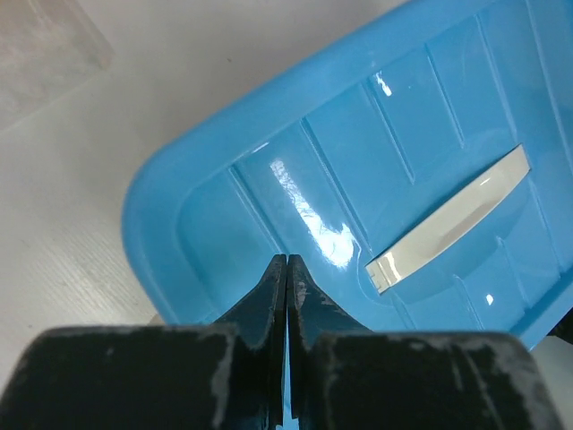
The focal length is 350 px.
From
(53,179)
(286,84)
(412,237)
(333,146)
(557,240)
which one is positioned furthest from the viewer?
(53,179)

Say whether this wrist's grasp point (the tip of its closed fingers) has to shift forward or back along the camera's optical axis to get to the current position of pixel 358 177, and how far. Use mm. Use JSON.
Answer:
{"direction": "forward", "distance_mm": 39}

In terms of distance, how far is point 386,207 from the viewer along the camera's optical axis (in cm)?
19.5

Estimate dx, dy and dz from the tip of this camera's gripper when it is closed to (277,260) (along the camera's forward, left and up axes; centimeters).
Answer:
(-1.8, 0.3, 0.2)

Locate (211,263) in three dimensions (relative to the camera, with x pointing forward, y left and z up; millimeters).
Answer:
(158, 36, -22)

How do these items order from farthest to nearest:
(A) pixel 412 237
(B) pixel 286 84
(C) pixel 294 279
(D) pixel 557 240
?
(D) pixel 557 240
(A) pixel 412 237
(B) pixel 286 84
(C) pixel 294 279

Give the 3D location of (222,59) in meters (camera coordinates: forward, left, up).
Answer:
(0.320, 0.064, 0.142)

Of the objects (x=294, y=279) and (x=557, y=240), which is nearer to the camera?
(x=294, y=279)

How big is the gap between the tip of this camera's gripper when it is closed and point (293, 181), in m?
0.043

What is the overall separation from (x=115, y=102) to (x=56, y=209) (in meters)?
0.101

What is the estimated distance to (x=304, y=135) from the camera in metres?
0.173

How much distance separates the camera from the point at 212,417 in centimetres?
2.9

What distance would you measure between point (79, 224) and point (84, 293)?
0.199 ft

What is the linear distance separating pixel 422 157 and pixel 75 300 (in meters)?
0.299

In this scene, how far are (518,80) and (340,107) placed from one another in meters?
0.133

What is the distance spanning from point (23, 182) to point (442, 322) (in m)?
0.326

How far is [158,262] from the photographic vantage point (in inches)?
5.86

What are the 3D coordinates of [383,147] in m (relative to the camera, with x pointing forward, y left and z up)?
(0.191, -0.050, 0.037)

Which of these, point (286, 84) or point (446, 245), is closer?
point (286, 84)

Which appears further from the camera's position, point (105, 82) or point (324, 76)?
point (105, 82)

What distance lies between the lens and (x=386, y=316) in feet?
0.662

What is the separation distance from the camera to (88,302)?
30.2cm

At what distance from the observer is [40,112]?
0.272 m

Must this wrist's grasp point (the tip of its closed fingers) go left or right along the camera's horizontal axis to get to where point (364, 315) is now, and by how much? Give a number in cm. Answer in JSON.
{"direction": "right", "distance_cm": 4.3}

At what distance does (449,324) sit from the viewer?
220mm

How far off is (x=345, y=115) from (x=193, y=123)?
7.23 inches

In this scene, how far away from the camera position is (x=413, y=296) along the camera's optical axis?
0.686 ft
